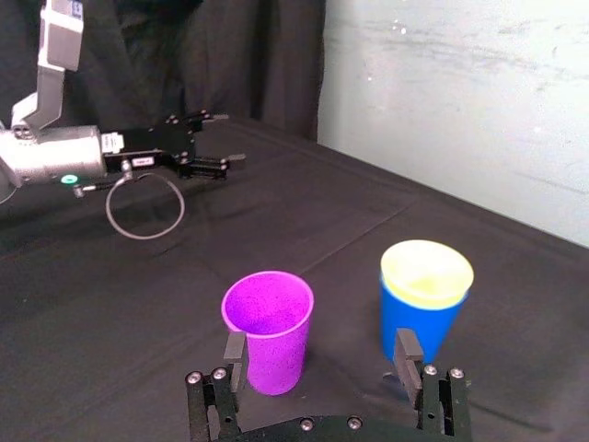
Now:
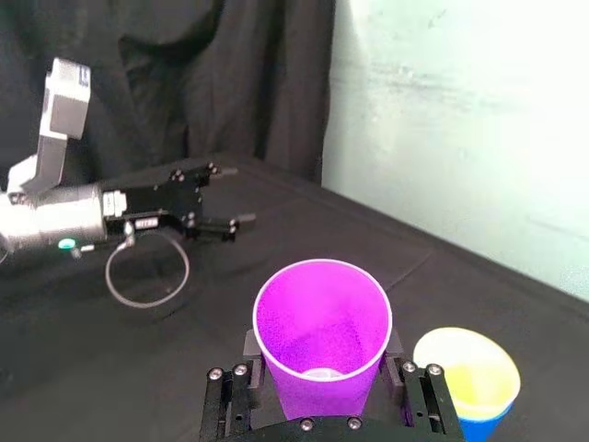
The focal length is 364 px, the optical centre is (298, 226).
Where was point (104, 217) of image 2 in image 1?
[103, 154]
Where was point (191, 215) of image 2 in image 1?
[185, 153]
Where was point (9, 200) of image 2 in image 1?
[14, 134]
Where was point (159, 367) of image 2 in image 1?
[158, 292]
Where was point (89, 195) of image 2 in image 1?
[88, 134]
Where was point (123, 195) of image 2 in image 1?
[121, 136]
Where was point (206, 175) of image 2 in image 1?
[199, 120]
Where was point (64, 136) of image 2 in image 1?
[61, 69]
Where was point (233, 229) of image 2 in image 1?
[223, 167]
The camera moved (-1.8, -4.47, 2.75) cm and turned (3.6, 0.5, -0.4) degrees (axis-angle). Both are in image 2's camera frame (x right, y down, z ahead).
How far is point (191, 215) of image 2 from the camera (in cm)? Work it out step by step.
Match in image 1: (185, 153)
Lens distortion: small
With the camera's turn undone = (185, 153) rotated by (-3.6, -0.5, 0.4) degrees = (183, 176)
Shift in y = 176 - 215 = -39 px
Pixels from centre = 176 - 226 = -50 px
Depth = (focal length * move down - pixels from centre * move ahead) / shift = (364 * (-4.47) - (-50) * 2.75) / (-39) = (-1627.08 - (-137.5)) / (-39) = -1489.58 / (-39) = 38.2 cm
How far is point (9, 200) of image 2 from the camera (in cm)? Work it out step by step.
Match in image 1: (14, 134)
Lens distortion: small
With the camera's turn undone = (14, 134) rotated by (-3.6, -0.5, 0.4) degrees = (13, 155)
Shift in y = 155 - 200 = -45 px
Pixels from centre = 155 - 226 = -71 px
Depth = (focal length * move down - pixels from centre * move ahead) / shift = (364 * (-4.47) - (-71) * 2.75) / (-45) = (-1627.08 - (-195.25)) / (-45) = -1431.83 / (-45) = 31.8 cm
